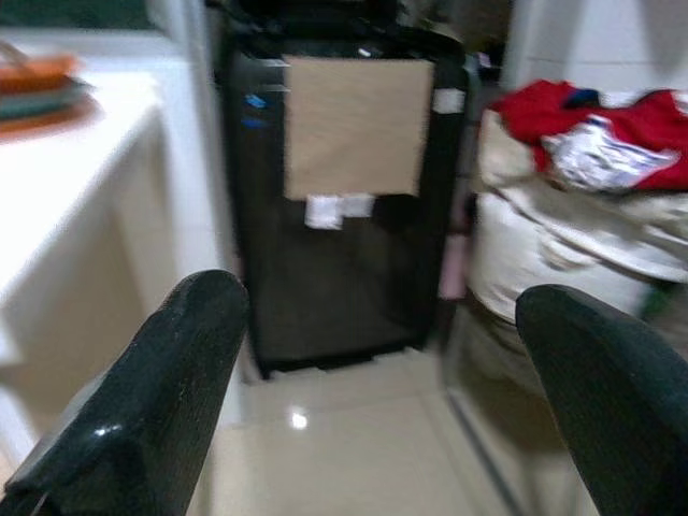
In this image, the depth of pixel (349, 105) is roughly 977 millimetres.
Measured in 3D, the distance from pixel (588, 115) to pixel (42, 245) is 703 millimetres.
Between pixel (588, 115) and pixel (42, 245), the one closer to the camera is pixel (42, 245).
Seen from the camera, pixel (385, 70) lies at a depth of 960 millimetres.
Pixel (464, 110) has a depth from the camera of 1093 millimetres.
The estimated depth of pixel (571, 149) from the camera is 637 millimetres.
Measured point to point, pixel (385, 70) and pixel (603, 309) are 976 millimetres apart.
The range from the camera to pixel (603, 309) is 80 millimetres.
